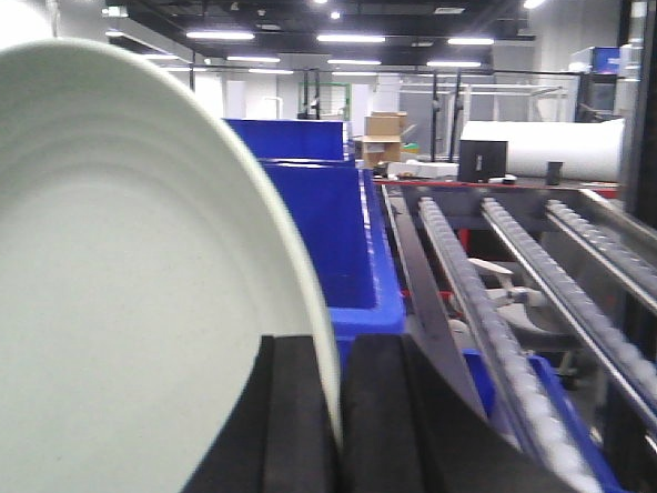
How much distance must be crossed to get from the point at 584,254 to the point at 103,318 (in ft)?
3.42

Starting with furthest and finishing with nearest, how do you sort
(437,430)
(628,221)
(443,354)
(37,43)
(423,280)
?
(628,221) > (423,280) > (443,354) > (37,43) > (437,430)

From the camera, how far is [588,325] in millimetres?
735

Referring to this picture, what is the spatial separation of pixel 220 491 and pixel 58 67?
0.14 meters

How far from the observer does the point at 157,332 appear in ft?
0.54

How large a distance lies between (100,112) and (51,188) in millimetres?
32

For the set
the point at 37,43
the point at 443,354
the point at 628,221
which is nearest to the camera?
the point at 37,43

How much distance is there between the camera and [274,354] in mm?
103

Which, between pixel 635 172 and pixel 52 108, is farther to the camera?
pixel 635 172

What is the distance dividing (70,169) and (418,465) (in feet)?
0.46

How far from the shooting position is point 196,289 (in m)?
0.16

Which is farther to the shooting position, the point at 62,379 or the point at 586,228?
the point at 586,228

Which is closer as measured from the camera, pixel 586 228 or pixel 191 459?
pixel 191 459

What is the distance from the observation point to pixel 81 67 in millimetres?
155

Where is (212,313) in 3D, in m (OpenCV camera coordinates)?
(-0.033, 0.019, 0.158)

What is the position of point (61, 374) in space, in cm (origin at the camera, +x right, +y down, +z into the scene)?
(-8.3, 4.0, 17.5)

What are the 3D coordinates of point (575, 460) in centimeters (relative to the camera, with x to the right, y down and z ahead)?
(21.0, 18.2, 47.6)

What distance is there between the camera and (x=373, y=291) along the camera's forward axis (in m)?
0.39

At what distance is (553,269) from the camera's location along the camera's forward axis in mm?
892

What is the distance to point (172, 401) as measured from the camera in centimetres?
16.2

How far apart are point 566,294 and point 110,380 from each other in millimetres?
767

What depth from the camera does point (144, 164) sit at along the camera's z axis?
0.16 meters

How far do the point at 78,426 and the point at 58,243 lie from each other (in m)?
0.06
